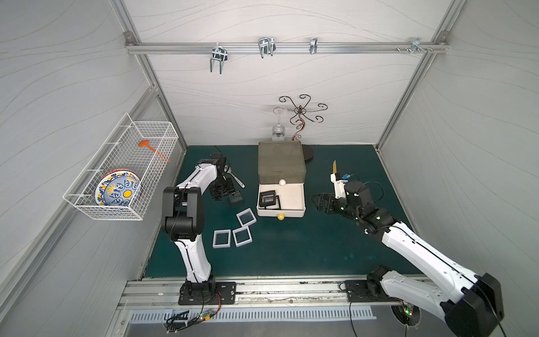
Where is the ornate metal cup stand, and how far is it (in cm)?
(300, 111), 94.6 cm
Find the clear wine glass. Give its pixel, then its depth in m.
(278, 132), 0.989 m
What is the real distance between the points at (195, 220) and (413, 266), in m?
0.552
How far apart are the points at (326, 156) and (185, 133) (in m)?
0.825
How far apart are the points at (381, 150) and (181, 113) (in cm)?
118.5
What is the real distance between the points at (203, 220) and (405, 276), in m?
0.613
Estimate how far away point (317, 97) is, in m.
1.006
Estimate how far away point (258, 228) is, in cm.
91.9
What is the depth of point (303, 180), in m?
0.886
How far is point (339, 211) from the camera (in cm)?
68.0
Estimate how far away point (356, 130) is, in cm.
118.4
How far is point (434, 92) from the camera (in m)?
0.859
